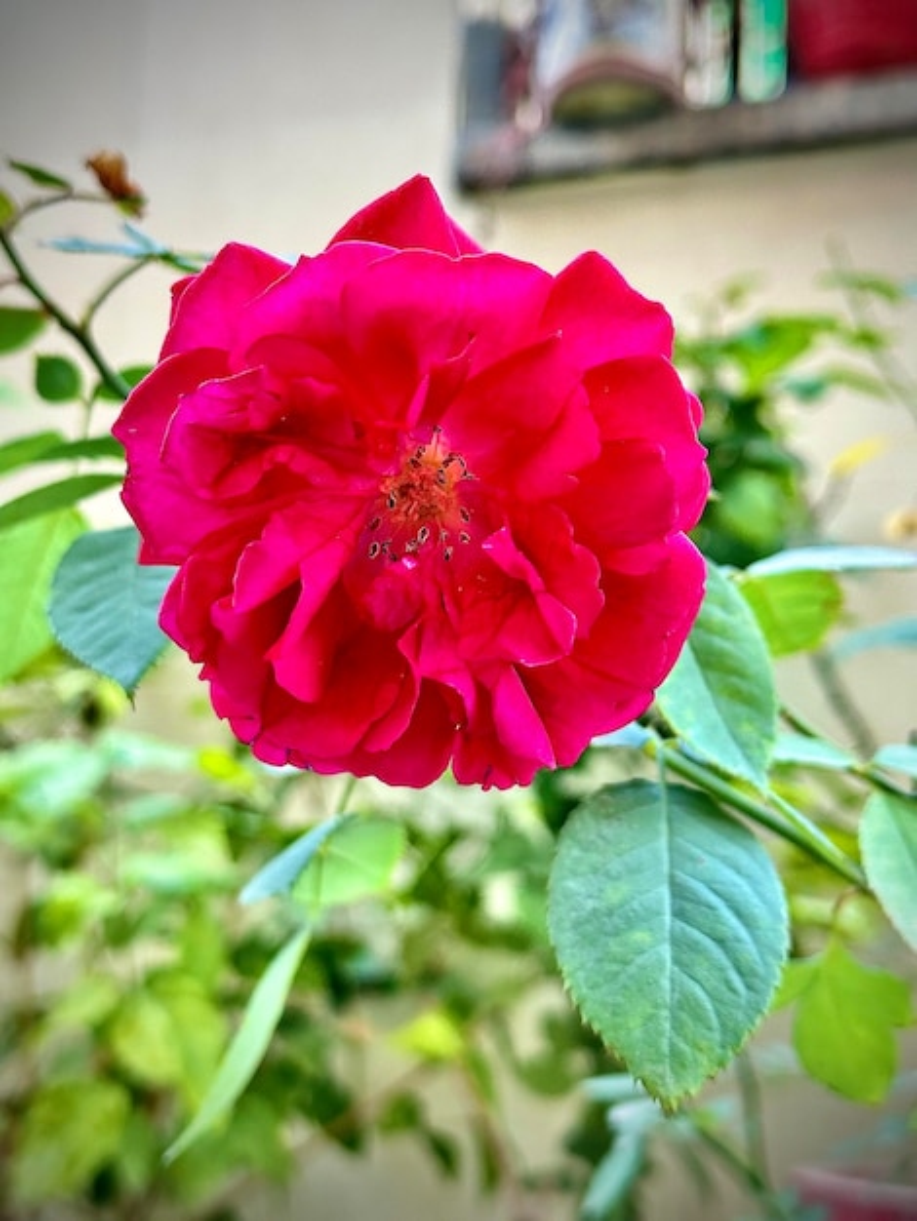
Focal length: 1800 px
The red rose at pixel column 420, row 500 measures 3 inches across.
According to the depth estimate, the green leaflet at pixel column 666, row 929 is 10 inches from the camera.
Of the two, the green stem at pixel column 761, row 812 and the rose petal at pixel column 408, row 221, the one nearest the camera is the rose petal.
